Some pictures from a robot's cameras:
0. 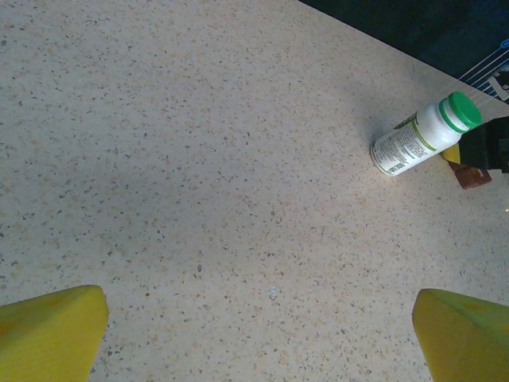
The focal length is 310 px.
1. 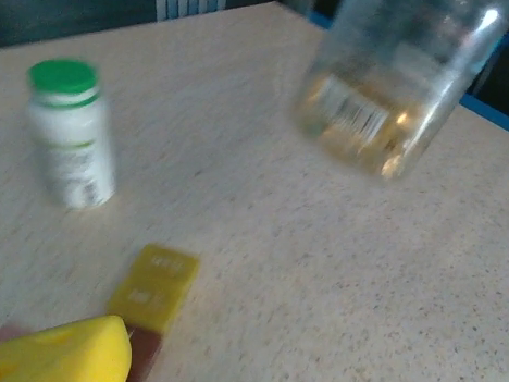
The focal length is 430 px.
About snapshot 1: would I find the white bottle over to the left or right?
Left.
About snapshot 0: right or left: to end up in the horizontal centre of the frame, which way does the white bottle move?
Left.
